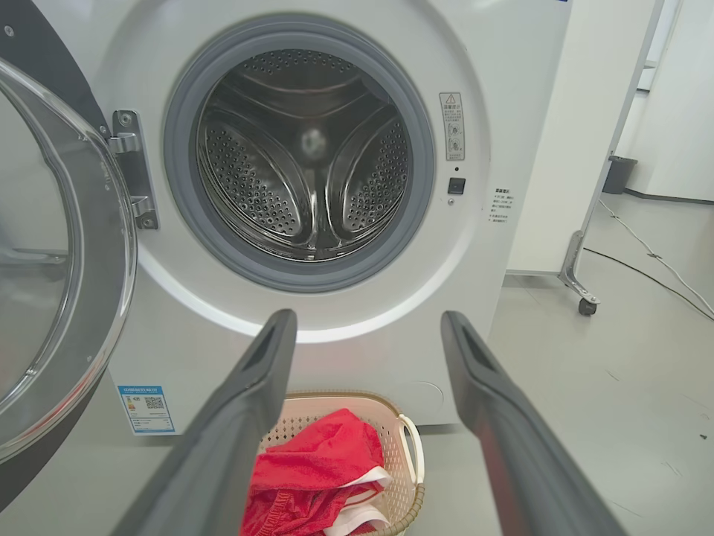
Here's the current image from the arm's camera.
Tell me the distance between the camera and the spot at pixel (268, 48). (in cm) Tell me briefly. Its depth is about 41.7 centimetres.
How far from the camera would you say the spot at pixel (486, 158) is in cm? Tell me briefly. 46.8 centimetres.
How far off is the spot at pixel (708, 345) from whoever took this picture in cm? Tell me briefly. The spot at pixel (708, 345) sits about 104.1 centimetres away.
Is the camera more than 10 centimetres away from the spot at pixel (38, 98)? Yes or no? yes
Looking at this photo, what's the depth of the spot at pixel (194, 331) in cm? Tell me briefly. It's about 54.2 centimetres away.
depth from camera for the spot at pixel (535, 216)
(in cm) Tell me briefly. The camera is 122.8 centimetres from the spot at pixel (535, 216).
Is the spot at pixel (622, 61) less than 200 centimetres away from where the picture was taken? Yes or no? yes
